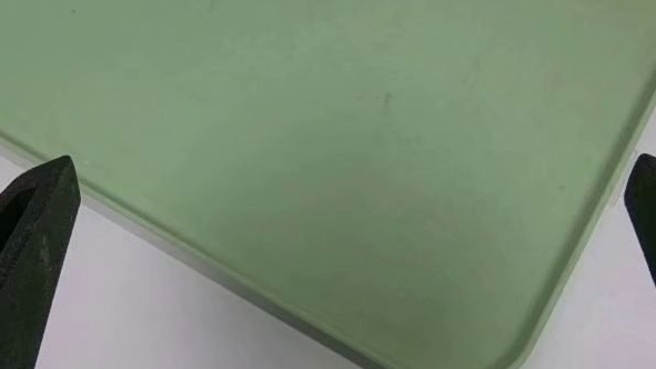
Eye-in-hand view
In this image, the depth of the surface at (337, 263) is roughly 0.319 m.
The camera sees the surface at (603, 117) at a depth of 0.336 m.
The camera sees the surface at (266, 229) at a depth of 0.329 m.
